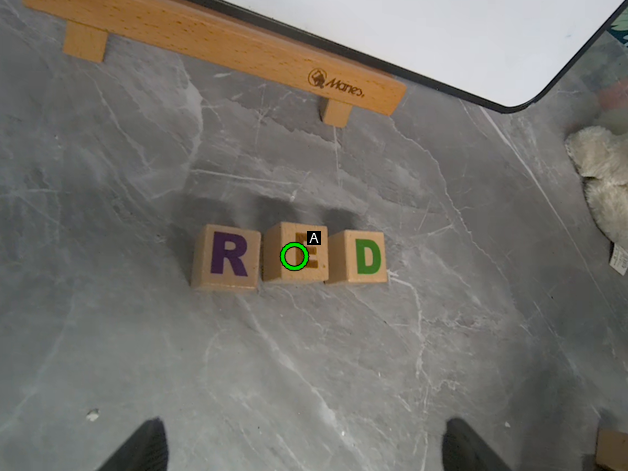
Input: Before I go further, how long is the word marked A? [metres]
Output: 0.111
